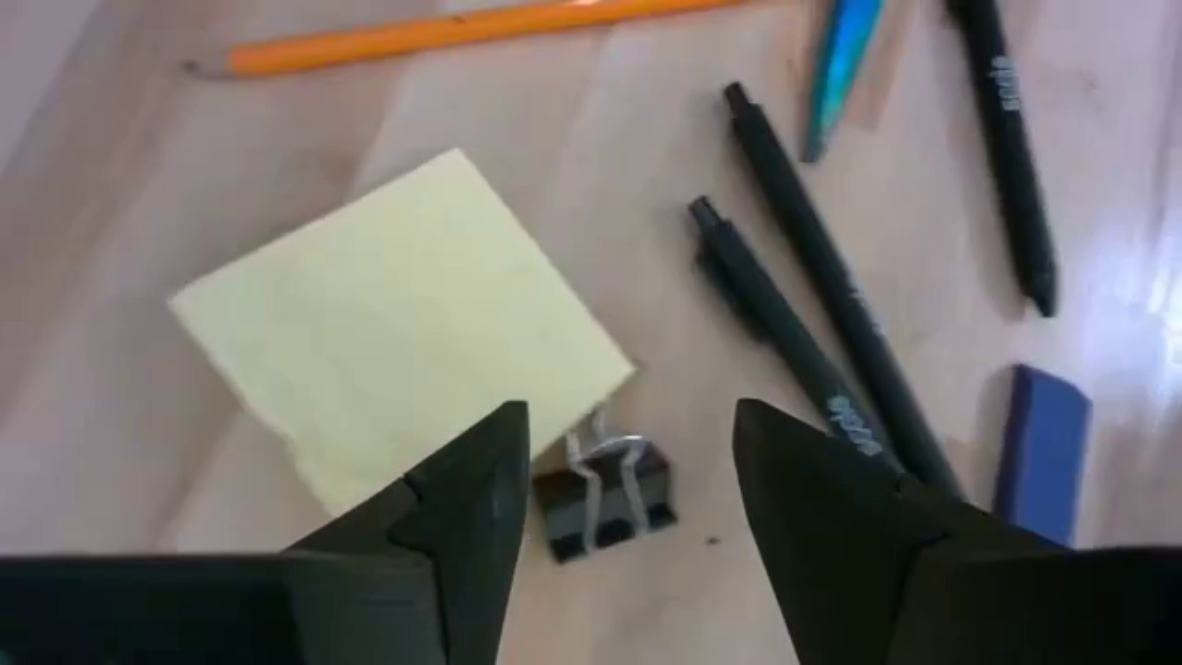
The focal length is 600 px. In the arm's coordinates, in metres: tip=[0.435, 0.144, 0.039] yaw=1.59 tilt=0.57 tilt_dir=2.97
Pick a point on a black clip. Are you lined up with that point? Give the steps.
Black clip: pixel (601, 507)
Where the gripper would land: (609, 442)
Error right in the image ≈ -0.003 m
Error up in the image ≈ -0.016 m
Image right, in the arm's axes = (cos(yaw), sin(yaw)) = (cos(1.59), sin(1.59)) = (-0.019, 1.000)
Image up, in the arm's axes = (-sin(yaw), cos(yaw)) = (-1.000, -0.019)
Move = error right * image right + error up * image up = -0.003 * (-0.019, 1.000) + (-0.016) * (-1.000, -0.019) = (0.016, -0.003) m
Goal = tip + move = (0.435, 0.144) + (0.016, -0.003) = (0.451, 0.141) m
Length of the move = sqrt(0.016^2 + (-0.003)^2) = 0.016 m
Lined up (within 0.02 m)? 0.016 < 0.02, so yes
